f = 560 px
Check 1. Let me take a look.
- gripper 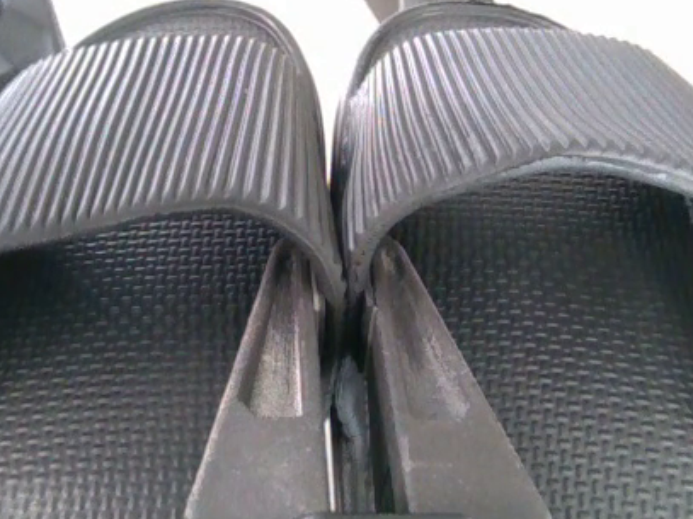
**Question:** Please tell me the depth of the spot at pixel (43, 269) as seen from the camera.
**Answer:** 11.8 centimeters

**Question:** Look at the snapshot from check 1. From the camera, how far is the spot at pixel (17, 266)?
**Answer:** 11.7 centimeters

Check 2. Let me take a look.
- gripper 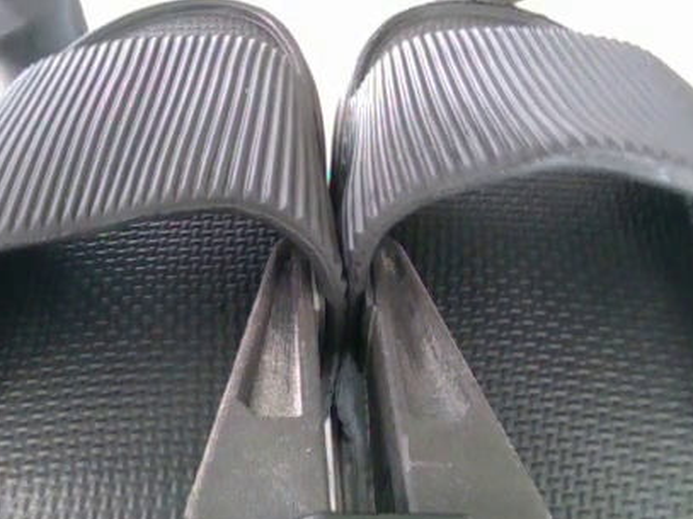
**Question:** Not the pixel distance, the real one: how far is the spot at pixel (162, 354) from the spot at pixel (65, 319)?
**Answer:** 2.5 centimeters

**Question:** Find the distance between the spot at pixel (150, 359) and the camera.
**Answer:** 11.4 centimeters

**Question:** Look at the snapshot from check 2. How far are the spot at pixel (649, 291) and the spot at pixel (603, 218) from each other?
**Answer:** 2.0 centimeters

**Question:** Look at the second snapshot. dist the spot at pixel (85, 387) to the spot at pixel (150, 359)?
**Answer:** 1.4 centimeters

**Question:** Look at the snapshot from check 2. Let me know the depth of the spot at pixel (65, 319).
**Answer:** 11.8 centimeters

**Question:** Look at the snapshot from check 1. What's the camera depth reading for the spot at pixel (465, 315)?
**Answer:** 11.7 centimeters

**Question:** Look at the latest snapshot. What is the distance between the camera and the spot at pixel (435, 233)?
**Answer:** 13.1 centimeters

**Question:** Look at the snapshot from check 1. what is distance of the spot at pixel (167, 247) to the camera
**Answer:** 12.2 centimeters

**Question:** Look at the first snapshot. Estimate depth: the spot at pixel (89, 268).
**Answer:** 11.9 centimeters

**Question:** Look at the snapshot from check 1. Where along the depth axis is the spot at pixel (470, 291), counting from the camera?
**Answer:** 12.0 centimeters

